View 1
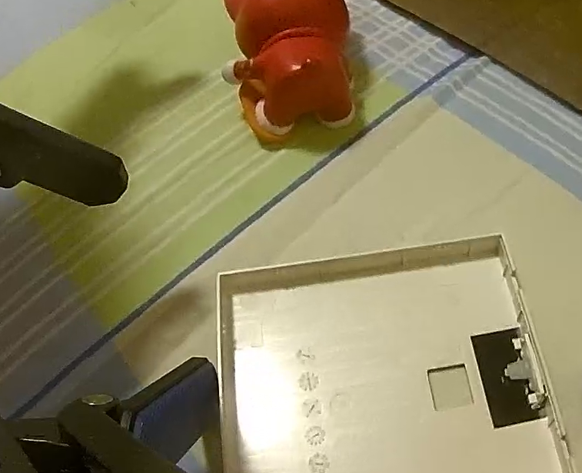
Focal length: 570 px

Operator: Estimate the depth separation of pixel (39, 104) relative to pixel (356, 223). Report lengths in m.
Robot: About 0.065 metres further away.
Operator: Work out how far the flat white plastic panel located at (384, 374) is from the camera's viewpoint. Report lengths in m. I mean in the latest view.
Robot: Estimated at 0.155 metres.
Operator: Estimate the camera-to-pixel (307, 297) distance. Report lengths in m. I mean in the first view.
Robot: About 0.173 metres.
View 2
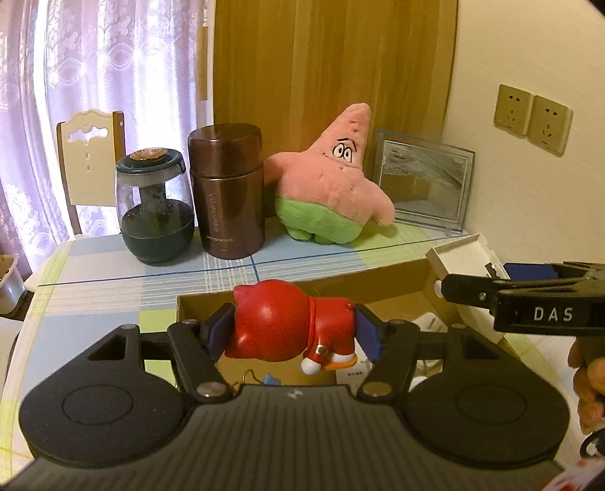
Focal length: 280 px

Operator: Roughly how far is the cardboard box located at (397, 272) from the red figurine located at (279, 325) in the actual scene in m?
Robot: Straight line: 0.266 metres.
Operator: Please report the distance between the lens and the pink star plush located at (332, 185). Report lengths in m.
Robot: It's about 0.408 metres away.
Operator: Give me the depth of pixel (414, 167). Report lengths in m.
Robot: Roughly 0.512 metres.
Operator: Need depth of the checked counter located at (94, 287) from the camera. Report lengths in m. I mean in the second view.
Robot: Its depth is about 0.345 metres.
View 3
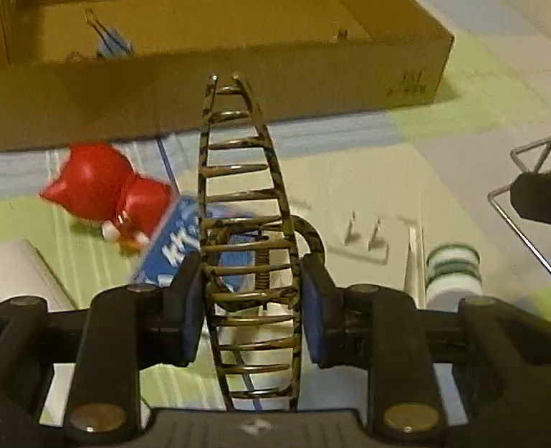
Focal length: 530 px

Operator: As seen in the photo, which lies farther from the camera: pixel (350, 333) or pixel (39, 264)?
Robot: Pixel (39, 264) sits farther back.
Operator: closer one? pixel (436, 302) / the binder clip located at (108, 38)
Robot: That's pixel (436, 302).
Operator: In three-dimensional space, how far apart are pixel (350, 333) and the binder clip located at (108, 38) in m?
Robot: Around 0.359 metres.
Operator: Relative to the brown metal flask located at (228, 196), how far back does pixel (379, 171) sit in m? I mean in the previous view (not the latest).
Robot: Around 0.139 metres, I think.
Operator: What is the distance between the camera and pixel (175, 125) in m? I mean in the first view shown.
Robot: Somewhere near 0.229 metres.
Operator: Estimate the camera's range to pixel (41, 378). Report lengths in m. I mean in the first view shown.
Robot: 0.173 metres.
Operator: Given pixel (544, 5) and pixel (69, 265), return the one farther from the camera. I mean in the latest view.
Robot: The farther one is pixel (544, 5).
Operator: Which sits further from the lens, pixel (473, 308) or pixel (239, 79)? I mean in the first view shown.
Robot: Pixel (239, 79) is further away.
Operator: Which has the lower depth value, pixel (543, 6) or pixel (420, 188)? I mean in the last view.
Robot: Pixel (420, 188), it seems.
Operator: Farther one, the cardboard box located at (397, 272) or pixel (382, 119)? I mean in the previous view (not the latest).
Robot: That would be pixel (382, 119).
